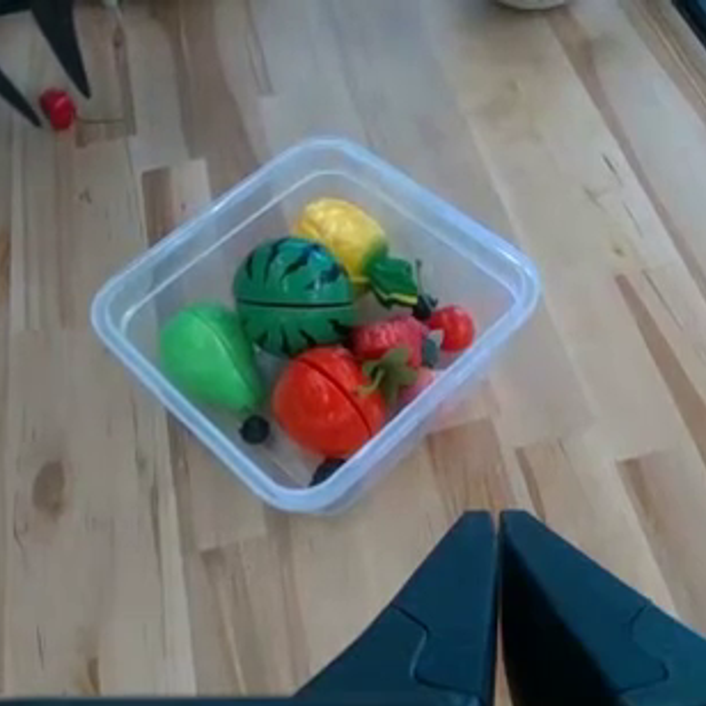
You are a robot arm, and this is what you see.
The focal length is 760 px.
What should the robot do to move the produce seen at (292, 285) to where the red tomato seen at (328, 413) is? Give the distances along the camera's left/right, up/down and forward/back.
A. right by 0.8 inches, then down by 2.5 inches, then back by 0.6 inches
B. right by 0.8 inches, then up by 2.5 inches, then back by 0.6 inches
A
Is the width of the produce smaller than 4.3 inches?
A. No
B. Yes
B
Would the red tomato seen at (328, 413) be narrow enough for fingers opened to 1 inch?
A. No
B. Yes
A
